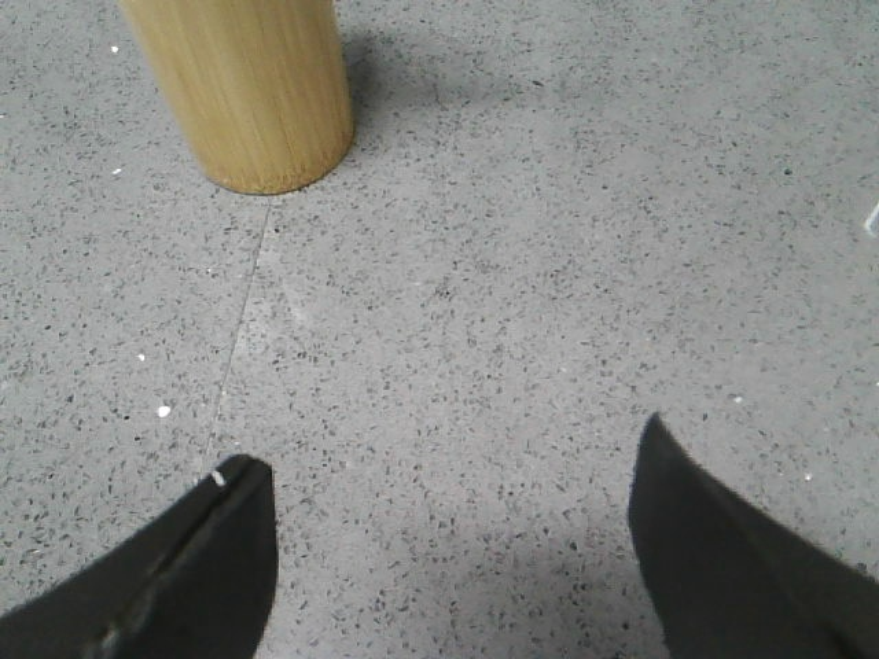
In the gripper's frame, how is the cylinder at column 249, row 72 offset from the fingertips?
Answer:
3.0in to the left / 2.6in up / 7.0in forward
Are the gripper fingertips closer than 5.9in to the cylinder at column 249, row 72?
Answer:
no
